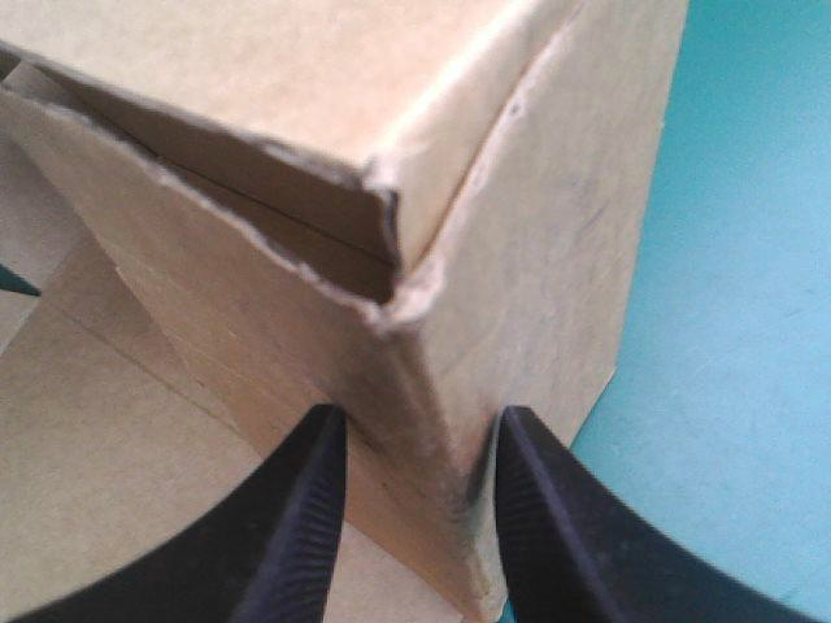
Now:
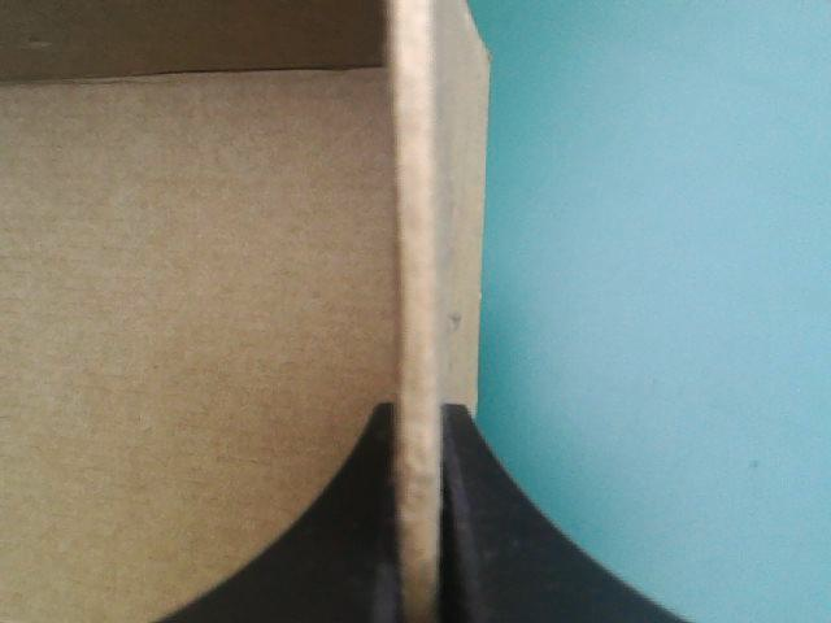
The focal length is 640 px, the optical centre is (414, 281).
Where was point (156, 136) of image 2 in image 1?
out of view
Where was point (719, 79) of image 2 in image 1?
out of view
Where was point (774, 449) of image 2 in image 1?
out of view
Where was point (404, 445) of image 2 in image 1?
moved
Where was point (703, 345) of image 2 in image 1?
out of view
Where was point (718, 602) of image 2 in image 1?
out of view
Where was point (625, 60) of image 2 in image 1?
out of view
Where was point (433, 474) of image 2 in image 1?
moved
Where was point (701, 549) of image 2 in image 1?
out of view
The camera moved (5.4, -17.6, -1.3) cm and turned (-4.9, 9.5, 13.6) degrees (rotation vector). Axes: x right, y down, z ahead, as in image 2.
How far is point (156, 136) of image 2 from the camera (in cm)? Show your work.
Match in image 1: out of view, so can't triangulate
Depth ≈ 21.6 cm
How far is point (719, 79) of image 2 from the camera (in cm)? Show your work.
Match in image 1: out of view, so can't triangulate
Depth ≈ 30.7 cm
